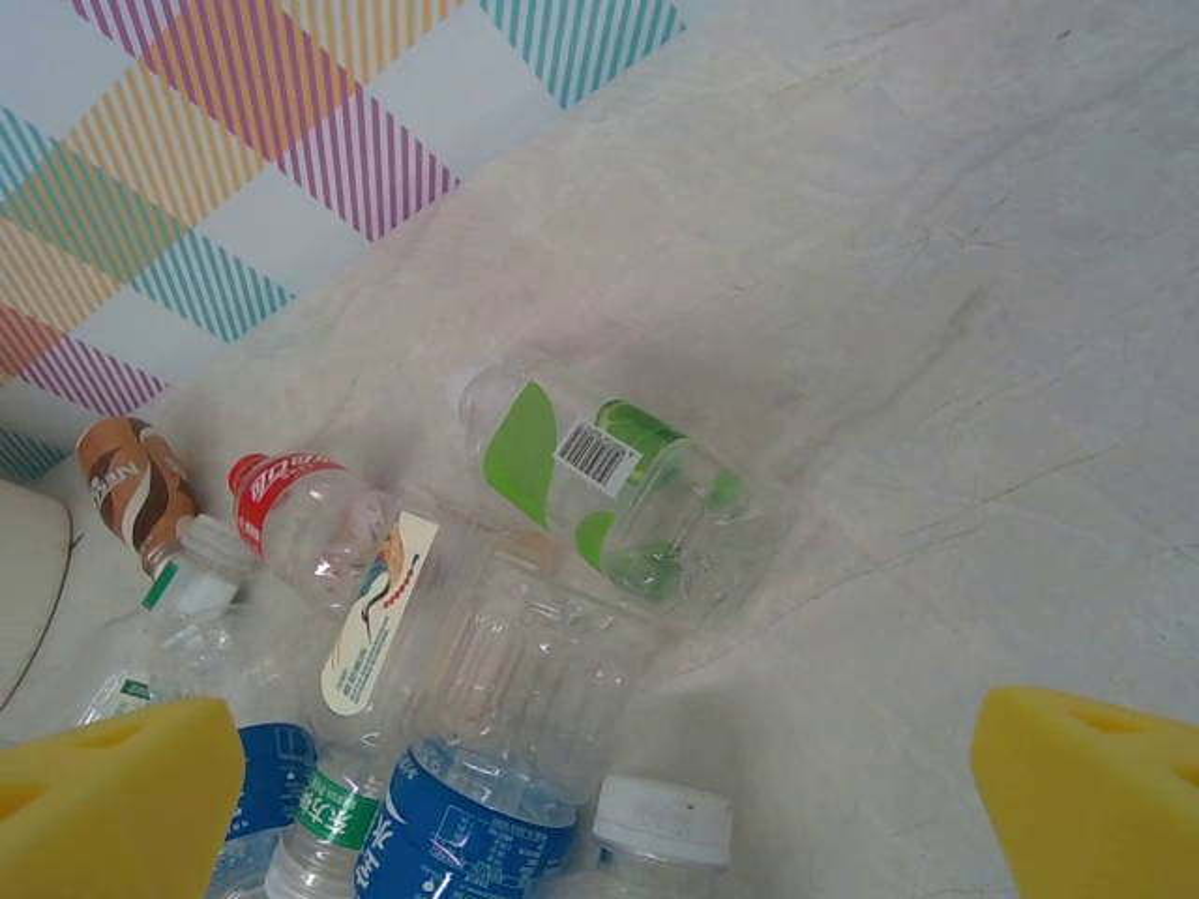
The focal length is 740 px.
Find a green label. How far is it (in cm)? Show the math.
Position in the image: (340, 815)
Edges: (322, 839), (348, 789)
Size in the image = √((348 - 322)² + (839 - 789)²) = 56 px
Actual size ≈ 2.0 cm
Distance = focal length × actual size / size in the image = 740 × 2.0 / 56 = 26.4 cm
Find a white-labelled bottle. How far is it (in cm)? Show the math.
Position in the image: (677, 525)
Edges: (564, 540), (650, 415)
Size in the image = √((650 - 564)² + (540 - 415)²) = 152 px
Actual size ≈ 5.1 cm
Distance = focal length × actual size / size in the image = 740 × 5.1 / 152 = 24.8 cm
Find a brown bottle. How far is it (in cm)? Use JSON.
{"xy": [143, 495], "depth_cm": 47.0}
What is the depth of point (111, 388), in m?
0.652
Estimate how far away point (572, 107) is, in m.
0.444
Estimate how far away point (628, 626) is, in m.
0.282
